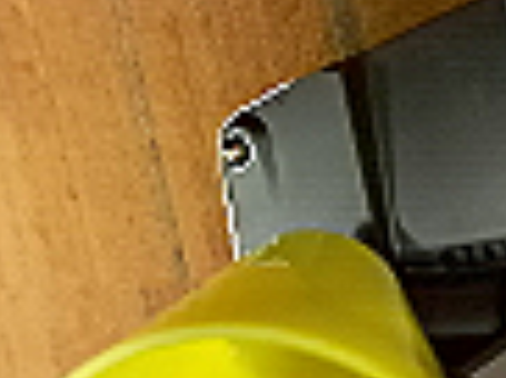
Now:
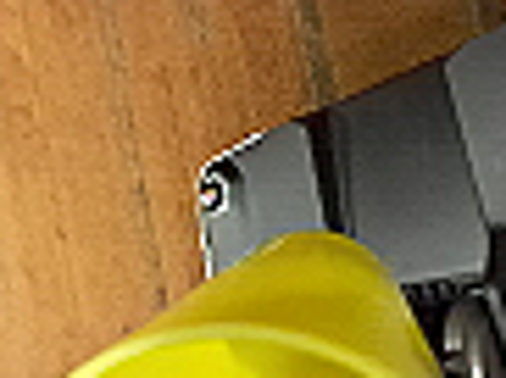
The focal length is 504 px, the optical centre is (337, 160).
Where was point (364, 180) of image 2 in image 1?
[406, 132]
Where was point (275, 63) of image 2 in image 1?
[294, 9]
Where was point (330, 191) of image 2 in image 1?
[369, 146]
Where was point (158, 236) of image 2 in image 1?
[173, 194]
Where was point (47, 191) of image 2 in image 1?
[56, 151]
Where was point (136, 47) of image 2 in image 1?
out of view
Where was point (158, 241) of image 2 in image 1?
[174, 200]
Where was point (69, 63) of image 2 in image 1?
[72, 16]
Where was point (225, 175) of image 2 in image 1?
[249, 129]
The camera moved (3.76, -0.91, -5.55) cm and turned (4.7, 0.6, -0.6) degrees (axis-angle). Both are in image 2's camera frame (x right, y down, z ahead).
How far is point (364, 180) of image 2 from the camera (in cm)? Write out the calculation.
Same point in image 1: (406, 132)
Lens distortion: small
Without the rotation = (406, 132) rotated by (-4.7, -0.6, 0.6) degrees = (401, 174)
Shift in x = 401 − 364 = 37 px
Pixels from centre = 401 − 337 = 64 px
Depth = (focal length × move right − pixels from centre × move ahead) ÷ shift = (504 × 3.76 − 64 × (-5.55)) ÷ 37 = (1895.04 − (-355.2)) ÷ 37 = 2250.24 ÷ 37 = 60.8 cm
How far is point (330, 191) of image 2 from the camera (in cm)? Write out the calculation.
Same point in image 1: (369, 146)
Lens distortion: small
Without the rotation = (369, 146) rotated by (-4.7, -0.6, 0.6) degrees = (364, 188)
Shift in x = 364 − 330 = 34 px
Pixels from centre = 364 − 337 = 27 px
Depth = (focal length × move right − pixels from centre × move ahead) ÷ shift = (504 × 3.76 − 27 × (-5.55)) ÷ 34 = (1895.04 − (-149.85)) ÷ 34 = 2044.89 ÷ 34 = 60.1 cm
